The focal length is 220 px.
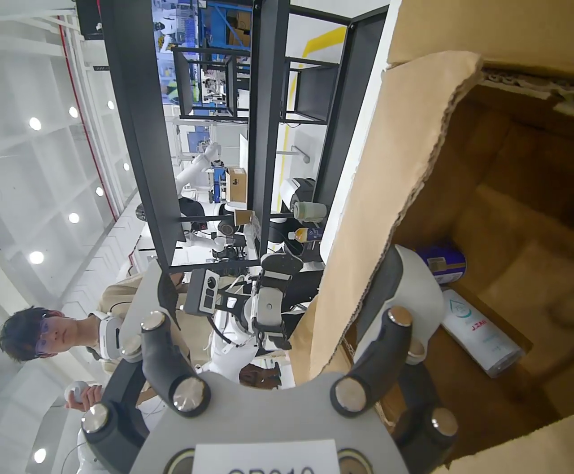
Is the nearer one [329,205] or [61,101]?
[329,205]

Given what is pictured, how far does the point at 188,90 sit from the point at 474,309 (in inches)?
62.95

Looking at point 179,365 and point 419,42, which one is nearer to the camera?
point 179,365

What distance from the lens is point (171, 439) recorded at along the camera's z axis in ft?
0.166

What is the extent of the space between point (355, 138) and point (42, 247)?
4991 mm

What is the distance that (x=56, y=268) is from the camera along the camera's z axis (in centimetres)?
360.5

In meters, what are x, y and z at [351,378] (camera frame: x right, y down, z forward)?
(0.019, 0.039, 0.060)

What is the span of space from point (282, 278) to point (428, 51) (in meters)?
0.276

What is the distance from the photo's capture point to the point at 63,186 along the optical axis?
145.75 inches

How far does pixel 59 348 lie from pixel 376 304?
1105 millimetres

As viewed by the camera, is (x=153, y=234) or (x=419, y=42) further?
(x=153, y=234)

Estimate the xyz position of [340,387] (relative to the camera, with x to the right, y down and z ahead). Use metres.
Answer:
(0.016, 0.040, 0.058)

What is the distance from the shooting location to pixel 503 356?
17.5 cm

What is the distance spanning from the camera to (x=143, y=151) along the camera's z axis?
1.719 ft

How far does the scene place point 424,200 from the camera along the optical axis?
20.6cm

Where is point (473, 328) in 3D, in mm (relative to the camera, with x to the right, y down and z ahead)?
(184, 87, 200)

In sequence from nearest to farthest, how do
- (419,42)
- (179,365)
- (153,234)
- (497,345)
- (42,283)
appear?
(179,365)
(419,42)
(497,345)
(153,234)
(42,283)

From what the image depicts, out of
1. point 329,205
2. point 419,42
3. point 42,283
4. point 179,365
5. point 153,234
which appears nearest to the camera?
point 179,365

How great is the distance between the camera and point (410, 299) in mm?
79

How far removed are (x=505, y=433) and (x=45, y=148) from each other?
211.01 inches

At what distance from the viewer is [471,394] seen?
0.602 feet

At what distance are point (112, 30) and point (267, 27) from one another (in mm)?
339

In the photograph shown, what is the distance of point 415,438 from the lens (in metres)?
0.061
